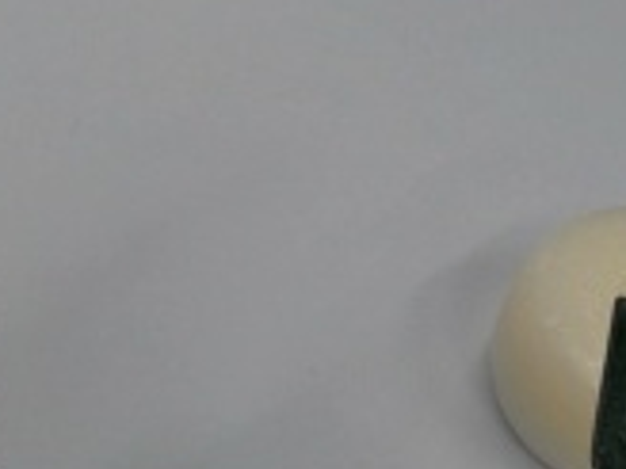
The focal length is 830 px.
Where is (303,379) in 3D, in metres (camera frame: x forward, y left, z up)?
(0.203, 0.003, -0.036)

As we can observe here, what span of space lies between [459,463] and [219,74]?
0.493ft

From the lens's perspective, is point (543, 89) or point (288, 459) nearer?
point (288, 459)

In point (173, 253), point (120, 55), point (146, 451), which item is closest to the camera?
point (146, 451)

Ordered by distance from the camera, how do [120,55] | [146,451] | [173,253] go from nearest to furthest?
1. [146,451]
2. [173,253]
3. [120,55]

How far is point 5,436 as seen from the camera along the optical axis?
185mm

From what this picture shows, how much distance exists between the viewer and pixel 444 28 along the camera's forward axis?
0.30 m

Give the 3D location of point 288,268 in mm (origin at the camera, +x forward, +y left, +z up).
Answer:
(226, 7, -10)

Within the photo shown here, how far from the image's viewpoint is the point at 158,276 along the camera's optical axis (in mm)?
220

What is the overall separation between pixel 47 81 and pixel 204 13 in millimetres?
63

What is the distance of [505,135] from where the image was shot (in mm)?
268

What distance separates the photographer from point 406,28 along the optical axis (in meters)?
0.30

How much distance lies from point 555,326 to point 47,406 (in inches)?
4.60

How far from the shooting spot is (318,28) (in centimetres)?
29.7

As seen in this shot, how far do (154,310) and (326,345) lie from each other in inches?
1.78

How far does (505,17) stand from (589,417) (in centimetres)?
17.7

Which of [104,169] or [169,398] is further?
[104,169]

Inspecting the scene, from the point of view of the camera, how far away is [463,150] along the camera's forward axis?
0.860 feet

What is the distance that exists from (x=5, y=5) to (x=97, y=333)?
15.1cm

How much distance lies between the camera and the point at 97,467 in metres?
0.18

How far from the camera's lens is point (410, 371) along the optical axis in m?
0.21

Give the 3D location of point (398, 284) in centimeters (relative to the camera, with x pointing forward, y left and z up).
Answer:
(22.6, -2.2, -1.4)
